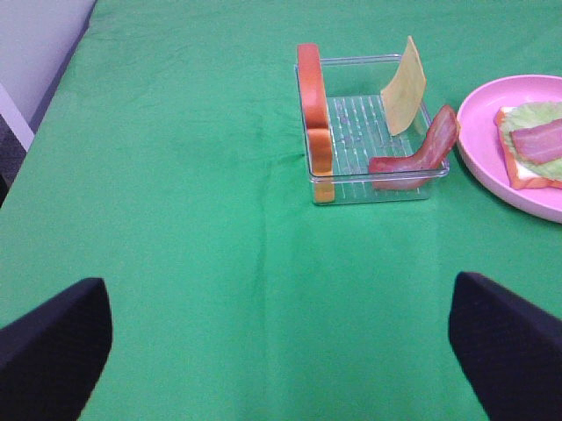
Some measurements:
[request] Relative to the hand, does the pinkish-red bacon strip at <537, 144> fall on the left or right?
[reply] right
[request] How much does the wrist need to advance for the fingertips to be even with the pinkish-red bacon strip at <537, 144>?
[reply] 32.8 cm
